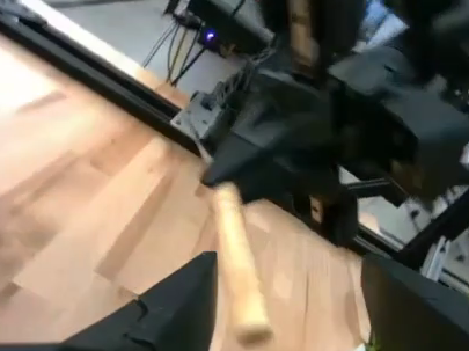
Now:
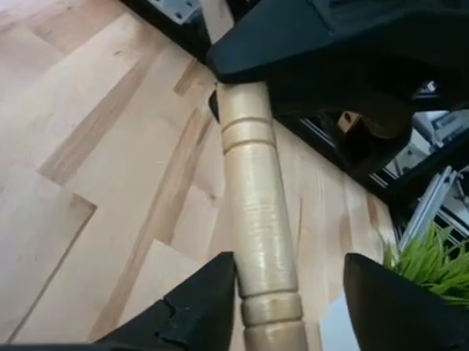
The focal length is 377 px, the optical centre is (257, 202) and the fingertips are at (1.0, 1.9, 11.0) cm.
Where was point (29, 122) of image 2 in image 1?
[88, 233]
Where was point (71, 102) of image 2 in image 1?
[117, 214]
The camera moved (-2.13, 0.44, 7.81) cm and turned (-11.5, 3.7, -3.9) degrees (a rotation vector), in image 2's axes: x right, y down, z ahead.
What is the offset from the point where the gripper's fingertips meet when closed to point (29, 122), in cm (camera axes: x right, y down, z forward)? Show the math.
In image 1: (88, 233)
Lens distortion: small
Corrected for the turn = (88, 233) rotated by (11.5, -3.7, 3.9) degrees = (57, 144)
Parallax in x = 57 − 29 = 28 px
Pixels from centre = 57 − 257 = -200 px
Depth = (focal length × move right − pixels from centre × move ahead) ÷ parallax = (377 × (-2.13) − (-200) × 7.81) ÷ 28 = (-803.01 − (-1562)) ÷ 28 = 758.99 ÷ 28 = 27.1 cm
Right of the camera ≈ -16.7 cm
Down from the camera ≈ -5.8 cm
Offset = (right, down, depth) − fingertips = (-16.7, -5.8, 27.1) − (1.0, 1.9, 11.0) = (-17.7, -7.7, 16.1) cm
Would closing now pinch that exact spot? no
